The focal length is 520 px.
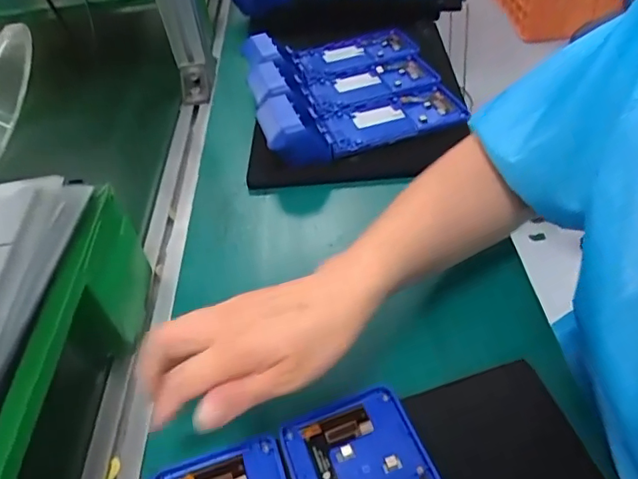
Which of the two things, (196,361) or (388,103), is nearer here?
(196,361)

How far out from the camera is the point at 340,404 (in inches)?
13.89

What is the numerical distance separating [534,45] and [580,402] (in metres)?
2.16

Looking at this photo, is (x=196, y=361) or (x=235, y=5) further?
(x=235, y=5)

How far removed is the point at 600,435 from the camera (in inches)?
12.81

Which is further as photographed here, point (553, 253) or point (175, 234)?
point (553, 253)

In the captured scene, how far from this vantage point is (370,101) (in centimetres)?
61.0

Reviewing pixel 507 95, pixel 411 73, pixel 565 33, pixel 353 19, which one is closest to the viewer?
pixel 507 95

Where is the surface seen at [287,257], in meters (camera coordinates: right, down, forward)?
(-0.033, 0.019, 0.537)

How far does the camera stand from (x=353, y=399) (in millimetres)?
354

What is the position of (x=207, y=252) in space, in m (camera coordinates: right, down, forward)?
(-0.109, 0.013, 0.508)

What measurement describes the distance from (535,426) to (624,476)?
5.4 centimetres

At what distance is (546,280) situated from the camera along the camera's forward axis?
1.943ft

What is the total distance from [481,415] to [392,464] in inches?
2.87

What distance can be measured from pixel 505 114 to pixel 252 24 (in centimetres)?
56.2

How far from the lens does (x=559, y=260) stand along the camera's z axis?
0.59 meters

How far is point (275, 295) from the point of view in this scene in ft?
1.04

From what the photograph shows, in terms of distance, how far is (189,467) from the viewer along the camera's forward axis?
1.086 feet

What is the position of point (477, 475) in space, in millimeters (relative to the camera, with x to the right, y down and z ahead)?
(100, 150, 331)

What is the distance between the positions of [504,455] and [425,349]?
93 mm

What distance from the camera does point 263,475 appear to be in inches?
12.75

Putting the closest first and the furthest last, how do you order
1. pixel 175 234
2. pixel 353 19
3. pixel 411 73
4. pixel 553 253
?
pixel 175 234, pixel 553 253, pixel 411 73, pixel 353 19

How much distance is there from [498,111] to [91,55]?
68.7 cm
